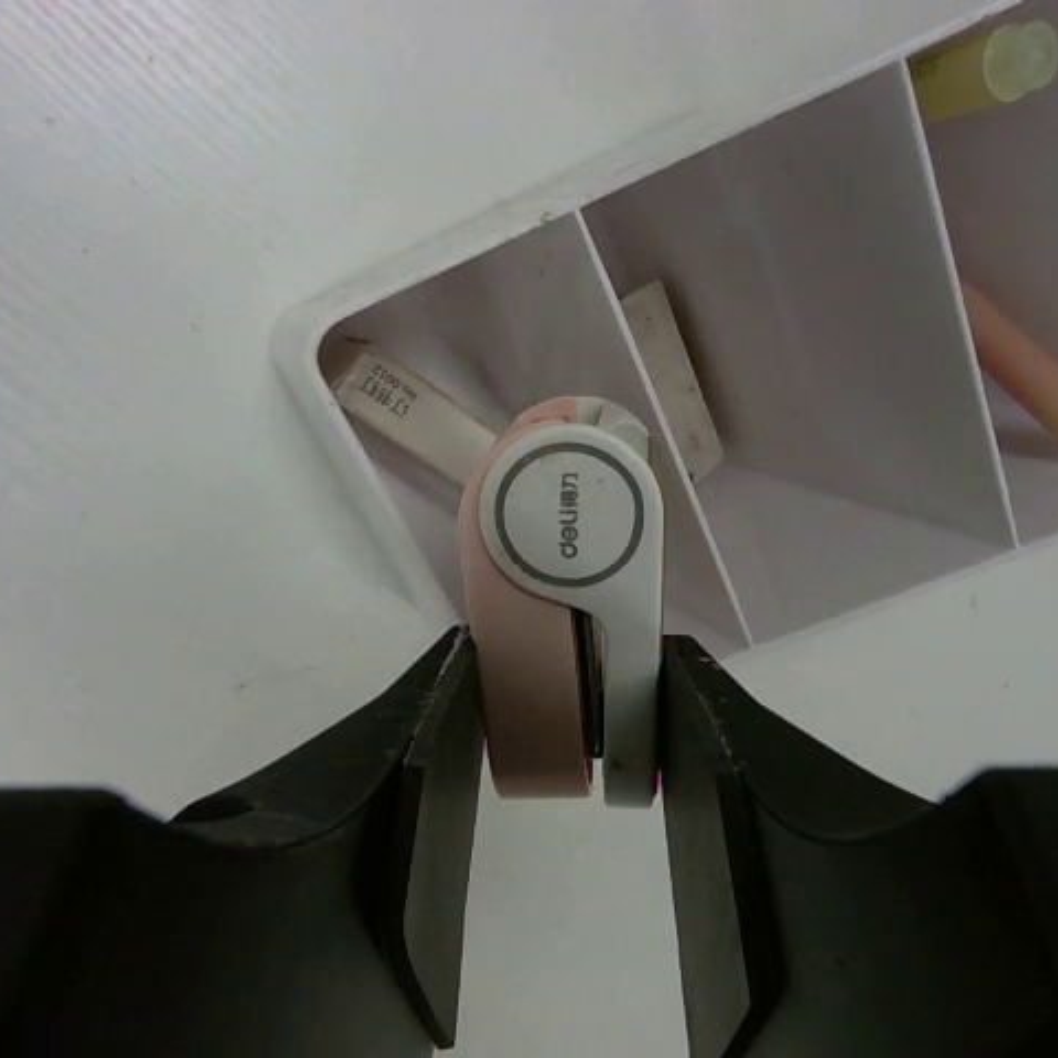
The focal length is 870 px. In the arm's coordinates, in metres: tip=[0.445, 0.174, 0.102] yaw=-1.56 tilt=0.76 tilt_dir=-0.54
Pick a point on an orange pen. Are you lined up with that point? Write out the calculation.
Orange pen: pixel (1028, 364)
Spot straight below the gripper: (567, 646)
Error right in the picture ≈ 0.111 m
Error up in the picture ≈ 0.044 m
Picture right, in the arm's axes = (cos(yaw), sin(yaw)) = (cos(-1.56), sin(-1.56)) = (0.011, -1.000)
Picture up, in the arm's axes = (-sin(yaw), cos(yaw)) = (1.000, 0.011)
Move = error right · picture right + error up · picture up = 0.111 · (0.011, -1.000) + 0.044 · (1.000, 0.011) = (0.045, -0.111) m
Goal = tip + move = (0.445, 0.174) + (0.045, -0.111) = (0.490, 0.063) m
Distance to move = √(0.045² + (-0.111)²) = 0.120 m
Lined up (within 0.02 m)? 0.120 ≥ 0.02, so no
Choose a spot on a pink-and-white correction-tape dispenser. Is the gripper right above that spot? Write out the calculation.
Pink-and-white correction-tape dispenser: pixel (565, 552)
Spot straight below the gripper: (567, 646)
Error right in the picture ≈ -0.011 m
Error up in the picture ≈ 0.023 m
Picture right, in the arm's axes = (cos(yaw), sin(yaw)) = (cos(-1.56), sin(-1.56)) = (0.011, -1.000)
Picture up, in the arm's axes = (-sin(yaw), cos(yaw)) = (1.000, 0.011)
Move = error right · picture right + error up · picture up = -0.011 · (0.011, -1.000) + 0.023 · (1.000, 0.011) = (0.023, 0.011) m
Goal = tip + move = (0.445, 0.174) + (0.023, 0.011) = (0.468, 0.185) m
Distance to move = √(0.023² + 0.011²) = 0.025 m
Lined up (within 0.02 m)? 0.025 ≥ 0.02, so no
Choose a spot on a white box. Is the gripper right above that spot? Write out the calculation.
White box: pixel (796, 265)
Spot straight below the gripper: (567, 646)
Error right in the picture ≈ 0.063 m
Error up in the picture ≈ 0.064 m
Picture right, in the arm's axes = (cos(yaw), sin(yaw)) = (cos(-1.56), sin(-1.56)) = (0.011, -1.000)
Picture up, in the arm's axes = (-sin(yaw), cos(yaw)) = (1.000, 0.011)
Move = error right · picture right + error up · picture up = 0.063 · (0.011, -1.000) + 0.064 · (1.000, 0.011) = (0.065, -0.062) m
Goal = tip + move = (0.445, 0.174) + (0.065, -0.062) = (0.510, 0.112) m
Distance to move = √(0.065² + (-0.062)²) = 0.090 m
Lined up (within 0.02 m)? 0.090 ≥ 0.02, so no
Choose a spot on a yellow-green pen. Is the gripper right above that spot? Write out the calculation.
Yellow-green pen: pixel (984, 67)
Spot straight below the gripper: (567, 646)
Error right in the picture ≈ 0.066 m
Error up in the picture ≈ 0.092 m
Picture right, in the arm's axes = (cos(yaw), sin(yaw)) = (cos(-1.56), sin(-1.56)) = (0.011, -1.000)
Picture up, in the arm's axes = (-sin(yaw), cos(yaw)) = (1.000, 0.011)
Move = error right · picture right + error up · picture up = 0.066 · (0.011, -1.000) + 0.092 · (1.000, 0.011) = (0.093, -0.065) m
Goal = tip + move = (0.445, 0.174) + (0.093, -0.065) = (0.538, 0.109) m
Distance to move = √(0.093² + (-0.065)²) = 0.113 m
Lined up (within 0.02 m)? 0.113 ≥ 0.02, so no
